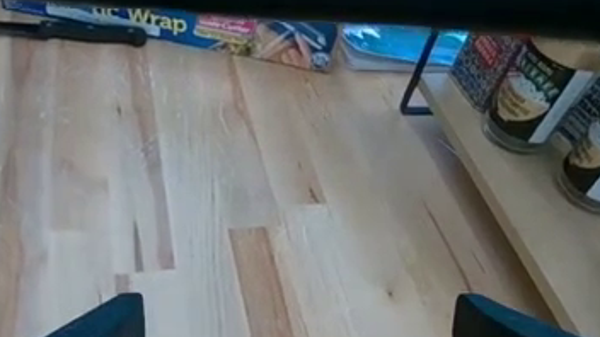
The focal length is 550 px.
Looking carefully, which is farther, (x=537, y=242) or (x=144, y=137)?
(x=144, y=137)

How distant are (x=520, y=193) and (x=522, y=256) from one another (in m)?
0.06

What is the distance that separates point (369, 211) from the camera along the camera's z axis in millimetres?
467

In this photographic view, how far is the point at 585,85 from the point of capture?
438mm

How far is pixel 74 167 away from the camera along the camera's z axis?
43.1 centimetres

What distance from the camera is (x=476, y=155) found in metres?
0.48

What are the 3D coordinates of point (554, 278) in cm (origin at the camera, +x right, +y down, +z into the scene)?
(17.9, 7.9, 39.9)

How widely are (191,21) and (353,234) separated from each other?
28.1 centimetres

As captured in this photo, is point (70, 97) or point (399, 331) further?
point (70, 97)

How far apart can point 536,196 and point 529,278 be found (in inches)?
2.60

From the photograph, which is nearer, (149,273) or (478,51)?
(149,273)

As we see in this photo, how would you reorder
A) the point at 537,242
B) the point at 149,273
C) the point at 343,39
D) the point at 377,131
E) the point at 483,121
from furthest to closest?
the point at 343,39 → the point at 377,131 → the point at 483,121 → the point at 537,242 → the point at 149,273

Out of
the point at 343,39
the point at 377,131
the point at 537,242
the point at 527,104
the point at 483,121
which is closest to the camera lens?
the point at 537,242

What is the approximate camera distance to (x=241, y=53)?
1.931ft

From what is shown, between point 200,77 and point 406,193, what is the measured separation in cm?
22.9

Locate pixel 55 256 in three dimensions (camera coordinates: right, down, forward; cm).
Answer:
(-17.3, 6.1, 37.0)

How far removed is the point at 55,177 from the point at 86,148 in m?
0.04

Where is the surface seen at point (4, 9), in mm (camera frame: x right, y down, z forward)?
(-305, -164, 557)

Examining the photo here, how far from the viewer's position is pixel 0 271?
0.35m

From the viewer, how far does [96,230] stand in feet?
1.29

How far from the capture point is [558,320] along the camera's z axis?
387mm

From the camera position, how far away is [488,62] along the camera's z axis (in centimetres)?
50.8

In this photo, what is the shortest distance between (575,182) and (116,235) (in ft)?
1.17
